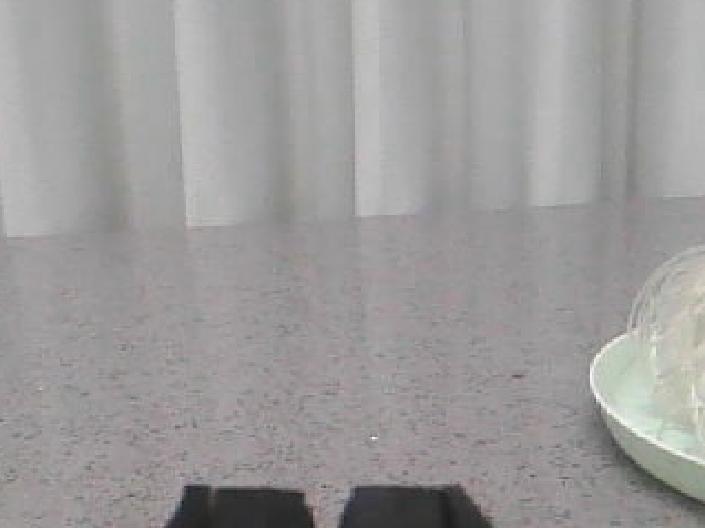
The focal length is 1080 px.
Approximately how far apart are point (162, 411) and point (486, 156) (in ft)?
1.41

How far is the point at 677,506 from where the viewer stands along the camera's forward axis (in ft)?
1.17

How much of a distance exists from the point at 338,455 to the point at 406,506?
0.989ft

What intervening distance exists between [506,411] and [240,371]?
0.431 ft

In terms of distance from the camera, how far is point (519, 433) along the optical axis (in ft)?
1.38

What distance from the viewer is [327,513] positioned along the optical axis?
358mm

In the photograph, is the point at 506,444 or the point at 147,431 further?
the point at 147,431

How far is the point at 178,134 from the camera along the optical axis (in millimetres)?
798

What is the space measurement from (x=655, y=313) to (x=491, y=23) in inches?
15.92

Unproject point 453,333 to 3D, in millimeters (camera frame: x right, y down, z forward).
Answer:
(50, 35, 538)

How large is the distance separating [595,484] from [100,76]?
0.54 meters

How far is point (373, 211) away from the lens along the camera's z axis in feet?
2.66

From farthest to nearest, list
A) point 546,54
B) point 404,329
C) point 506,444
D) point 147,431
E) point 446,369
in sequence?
point 546,54 → point 404,329 → point 446,369 → point 147,431 → point 506,444

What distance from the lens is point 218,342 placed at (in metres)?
0.55

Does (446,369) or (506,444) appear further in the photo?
(446,369)

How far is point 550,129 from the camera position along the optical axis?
801mm

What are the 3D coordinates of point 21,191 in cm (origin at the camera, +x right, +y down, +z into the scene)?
(-24.3, -5.3, 79.7)

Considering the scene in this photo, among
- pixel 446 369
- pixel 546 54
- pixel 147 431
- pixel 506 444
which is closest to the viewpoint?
pixel 506 444

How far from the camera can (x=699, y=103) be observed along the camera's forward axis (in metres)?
0.81

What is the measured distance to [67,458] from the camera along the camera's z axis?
42.0cm

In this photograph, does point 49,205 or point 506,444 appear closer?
point 506,444

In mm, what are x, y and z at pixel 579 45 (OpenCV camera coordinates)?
(162, -155, 787)

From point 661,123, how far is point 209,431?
0.51m
